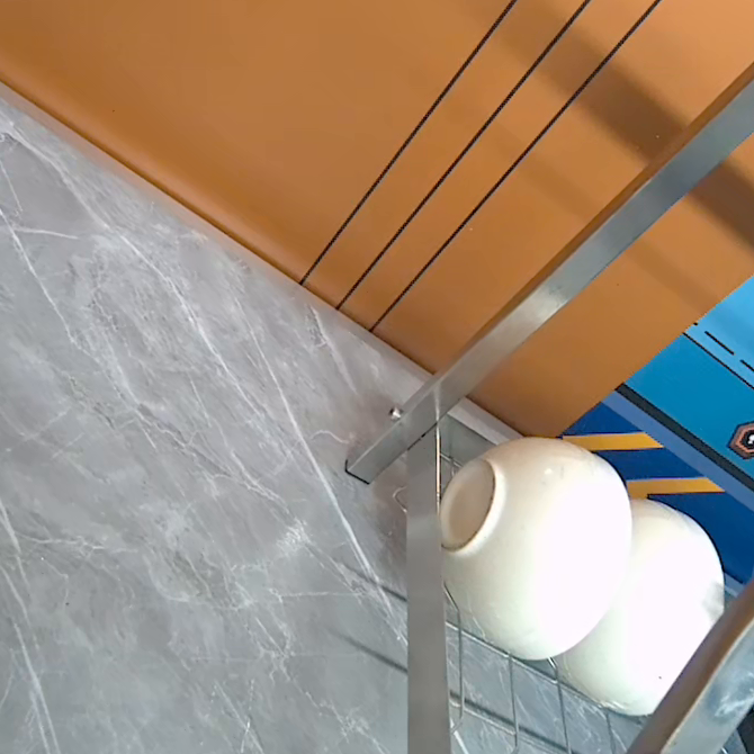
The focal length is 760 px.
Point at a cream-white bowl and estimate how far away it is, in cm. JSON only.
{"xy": [531, 509], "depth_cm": 37.9}
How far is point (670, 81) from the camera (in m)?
0.506
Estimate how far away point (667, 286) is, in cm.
59.7
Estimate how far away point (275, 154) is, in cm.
56.6
